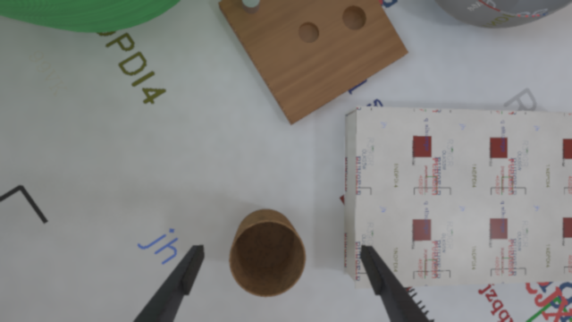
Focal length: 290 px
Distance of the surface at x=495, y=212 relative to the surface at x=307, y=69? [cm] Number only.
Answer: 17.1
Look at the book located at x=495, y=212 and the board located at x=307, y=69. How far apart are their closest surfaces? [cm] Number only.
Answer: 1.3
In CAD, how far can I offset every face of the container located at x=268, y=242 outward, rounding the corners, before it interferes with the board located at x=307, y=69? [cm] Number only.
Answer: 6.5
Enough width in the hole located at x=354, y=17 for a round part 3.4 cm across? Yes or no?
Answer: no
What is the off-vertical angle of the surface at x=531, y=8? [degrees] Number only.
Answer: 33
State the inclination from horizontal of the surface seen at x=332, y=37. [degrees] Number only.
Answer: 0
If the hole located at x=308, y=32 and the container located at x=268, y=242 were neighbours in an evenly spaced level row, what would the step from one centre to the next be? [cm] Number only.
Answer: 15.5
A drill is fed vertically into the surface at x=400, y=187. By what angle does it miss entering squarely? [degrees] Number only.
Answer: 0
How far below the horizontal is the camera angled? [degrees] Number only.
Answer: 84
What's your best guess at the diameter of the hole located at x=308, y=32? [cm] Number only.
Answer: 1.6
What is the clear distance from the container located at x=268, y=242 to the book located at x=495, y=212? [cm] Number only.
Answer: 3.8
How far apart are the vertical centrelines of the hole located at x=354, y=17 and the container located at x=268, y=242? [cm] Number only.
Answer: 17.8
